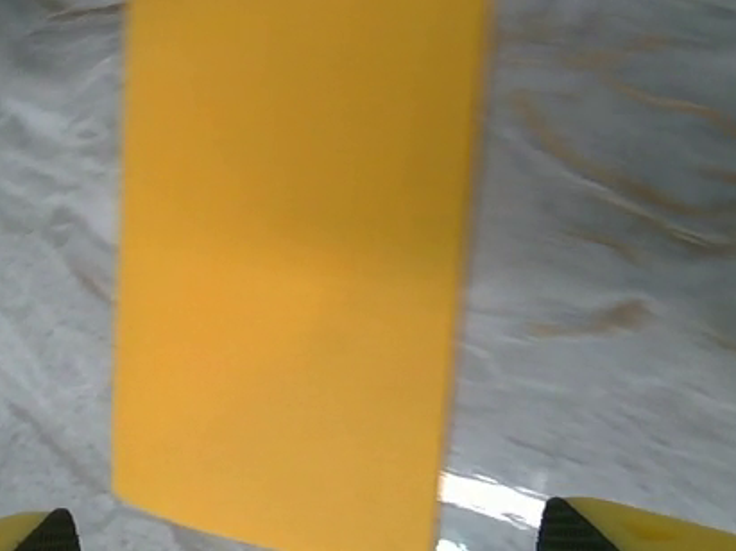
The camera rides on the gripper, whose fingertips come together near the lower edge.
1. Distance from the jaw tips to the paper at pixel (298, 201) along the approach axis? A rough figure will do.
Looks like 4 in.
